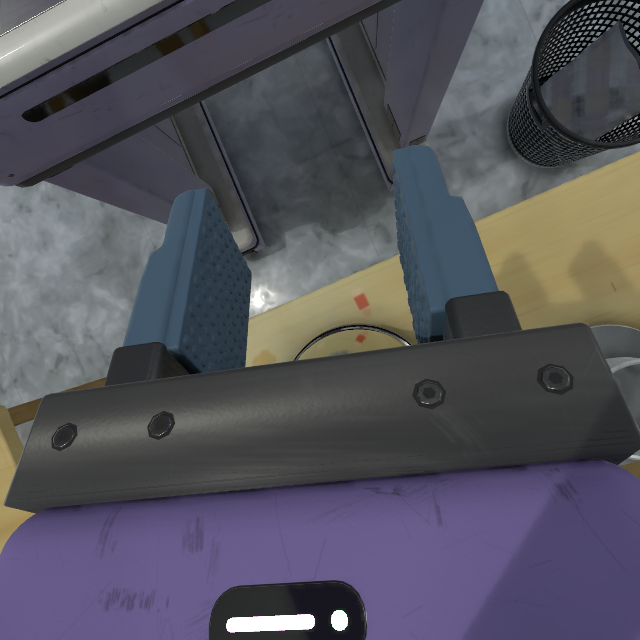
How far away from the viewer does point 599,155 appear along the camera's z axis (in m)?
1.123

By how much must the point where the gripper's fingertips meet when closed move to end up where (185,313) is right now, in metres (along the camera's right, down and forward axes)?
(-0.027, 0.029, -0.036)

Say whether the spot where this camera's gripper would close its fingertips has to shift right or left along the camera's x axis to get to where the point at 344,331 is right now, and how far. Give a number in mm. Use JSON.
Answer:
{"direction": "right", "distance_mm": 27}

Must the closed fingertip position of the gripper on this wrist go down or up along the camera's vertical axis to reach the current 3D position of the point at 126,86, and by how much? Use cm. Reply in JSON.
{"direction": "up", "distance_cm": 15.9}

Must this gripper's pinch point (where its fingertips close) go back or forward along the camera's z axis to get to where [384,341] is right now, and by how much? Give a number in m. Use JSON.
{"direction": "forward", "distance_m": 0.251}

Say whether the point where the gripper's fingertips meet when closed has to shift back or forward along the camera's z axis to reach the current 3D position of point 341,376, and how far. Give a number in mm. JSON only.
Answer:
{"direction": "back", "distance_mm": 60}

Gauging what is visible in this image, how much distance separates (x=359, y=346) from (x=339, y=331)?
82 millimetres

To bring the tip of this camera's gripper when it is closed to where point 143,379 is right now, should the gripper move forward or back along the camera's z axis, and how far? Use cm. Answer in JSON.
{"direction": "back", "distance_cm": 4.6}

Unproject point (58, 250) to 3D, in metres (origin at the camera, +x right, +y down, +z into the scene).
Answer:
(-0.802, -0.213, 1.291)

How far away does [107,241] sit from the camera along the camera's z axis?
1274mm

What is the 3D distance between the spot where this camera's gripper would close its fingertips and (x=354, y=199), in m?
1.115

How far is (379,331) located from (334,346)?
8.4 centimetres

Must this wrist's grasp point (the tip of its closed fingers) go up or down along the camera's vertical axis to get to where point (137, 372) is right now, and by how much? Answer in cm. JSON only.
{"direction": "down", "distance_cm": 4.0}

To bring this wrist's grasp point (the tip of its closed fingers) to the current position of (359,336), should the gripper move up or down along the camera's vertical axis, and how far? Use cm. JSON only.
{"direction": "down", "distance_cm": 4.5}

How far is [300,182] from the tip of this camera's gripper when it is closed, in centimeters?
113.9

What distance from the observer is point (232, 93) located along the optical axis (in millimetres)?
1210

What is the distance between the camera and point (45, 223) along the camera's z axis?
1.290 metres

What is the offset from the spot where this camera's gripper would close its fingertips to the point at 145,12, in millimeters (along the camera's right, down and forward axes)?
(-116, -178, 157)

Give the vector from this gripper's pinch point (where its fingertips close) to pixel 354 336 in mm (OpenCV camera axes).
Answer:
(34, 45, 257)

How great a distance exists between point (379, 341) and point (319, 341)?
0.068 m
